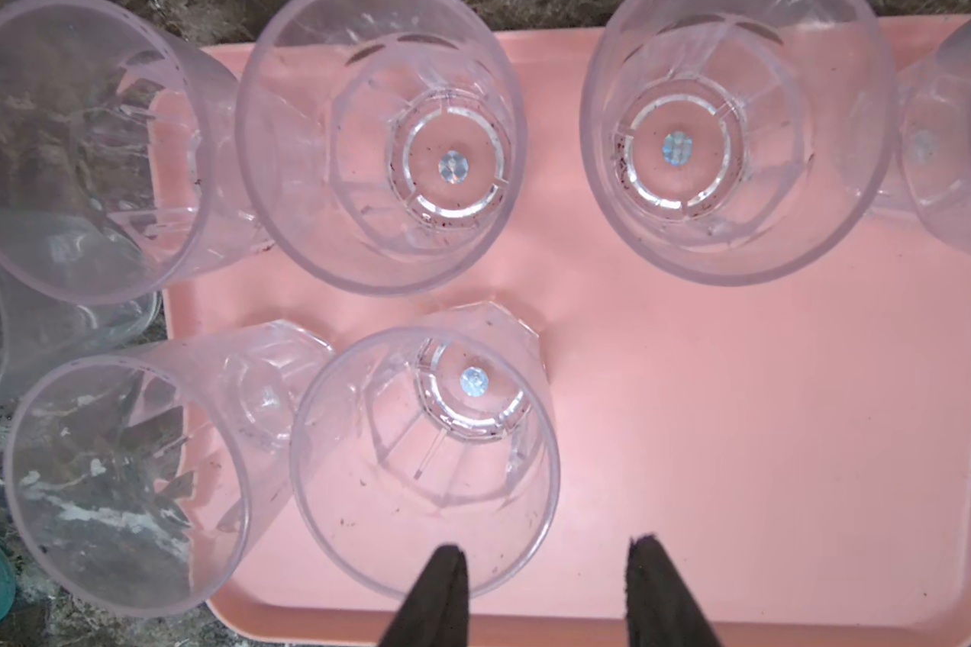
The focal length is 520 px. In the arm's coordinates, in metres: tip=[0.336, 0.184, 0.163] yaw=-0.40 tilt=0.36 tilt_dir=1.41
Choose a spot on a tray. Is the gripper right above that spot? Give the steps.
Tray: at (767, 458)
Where the gripper would land: (560, 433)
Error right in the image ~ 0.092 m
Error up in the image ~ -0.047 m
Image right, in the arm's axes = (cos(yaw), sin(yaw)) = (cos(-0.40), sin(-0.40)) = (0.921, -0.389)
Image up, in the arm's axes = (-sin(yaw), cos(yaw)) = (0.389, 0.921)
Move = error right * image right + error up * image up = 0.092 * (0.921, -0.389) + (-0.047) * (0.389, 0.921) = (0.066, -0.079) m
Target = tip + move = (0.336, 0.184) + (0.066, -0.079) = (0.402, 0.105) m
Distance to move = sqrt(0.066**2 + (-0.079)**2) = 0.103 m
Lined up (within 0.02 m)? 0.103 >= 0.02, so no
